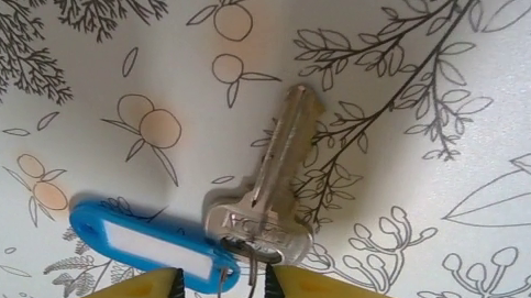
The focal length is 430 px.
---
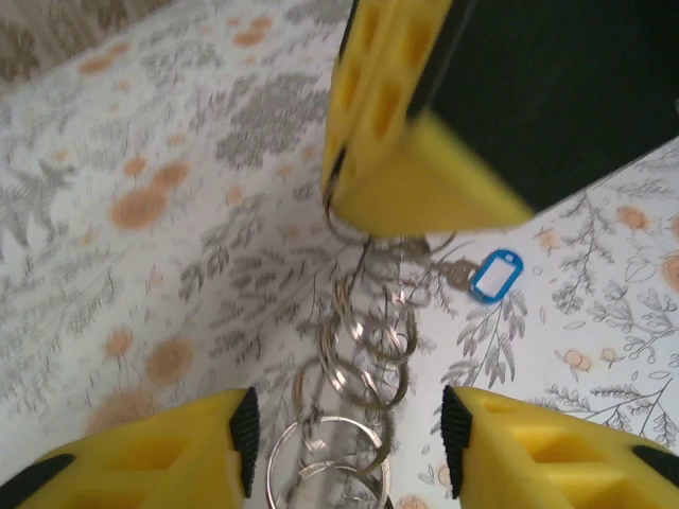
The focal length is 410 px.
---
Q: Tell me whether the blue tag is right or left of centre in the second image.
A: Right
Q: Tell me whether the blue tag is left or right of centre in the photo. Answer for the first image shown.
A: Left
